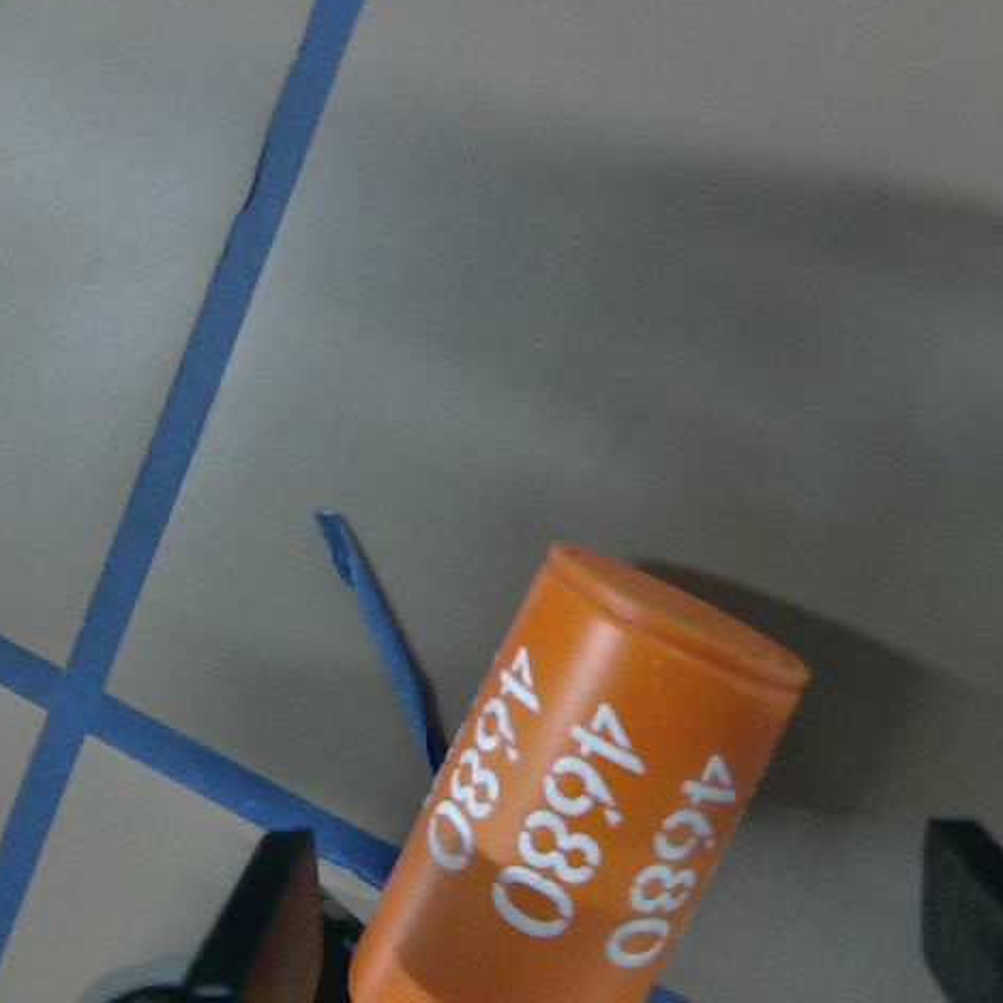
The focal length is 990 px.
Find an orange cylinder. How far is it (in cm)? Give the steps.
Position in the image: (622, 729)
Edges: (447, 761), (702, 889)
Size in the image = √((702 − 447)² + (889 − 761)²) = 285 px
True size ≈ 4.4 cm
Distance = focal length × true size ÷ size in the image = 990 × 4.4 ÷ 285 = 15.3 cm
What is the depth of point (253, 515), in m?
0.204
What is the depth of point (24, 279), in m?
0.215
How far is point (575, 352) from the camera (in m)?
0.190
